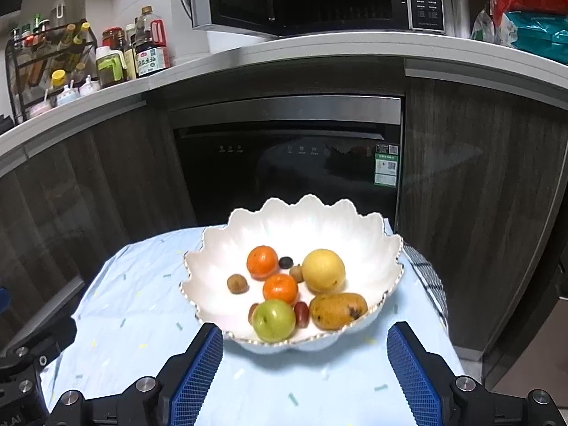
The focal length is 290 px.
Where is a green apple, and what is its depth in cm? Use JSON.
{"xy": [273, 319], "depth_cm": 29.4}
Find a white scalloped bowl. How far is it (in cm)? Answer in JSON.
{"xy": [304, 226], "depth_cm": 46.0}
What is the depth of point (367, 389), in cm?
26.2
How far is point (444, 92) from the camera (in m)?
0.379
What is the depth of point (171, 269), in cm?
44.9
